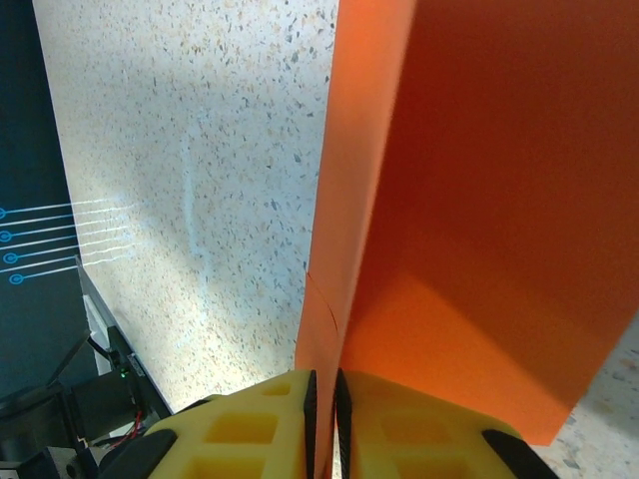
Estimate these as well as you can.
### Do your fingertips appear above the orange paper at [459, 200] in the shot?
No.

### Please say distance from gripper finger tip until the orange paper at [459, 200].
Approx. 5.4 centimetres.

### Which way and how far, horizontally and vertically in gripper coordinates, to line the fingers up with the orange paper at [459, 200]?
Right 3.0 centimetres / up 4.2 centimetres.

